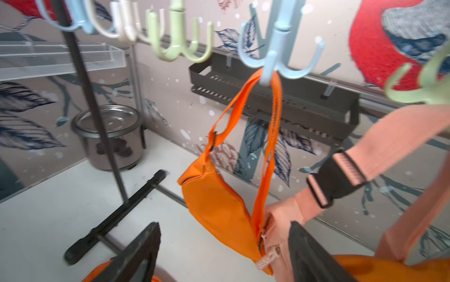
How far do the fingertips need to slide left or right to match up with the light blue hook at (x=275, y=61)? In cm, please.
4.8 centimeters to the right
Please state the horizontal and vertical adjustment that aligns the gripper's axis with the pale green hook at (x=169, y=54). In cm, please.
6.1 centimeters to the left and 8.8 centimeters up
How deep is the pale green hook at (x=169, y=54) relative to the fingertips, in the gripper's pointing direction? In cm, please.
Roughly 13.0 centimeters
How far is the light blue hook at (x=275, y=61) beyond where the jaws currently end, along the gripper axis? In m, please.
Roughly 0.101 meters
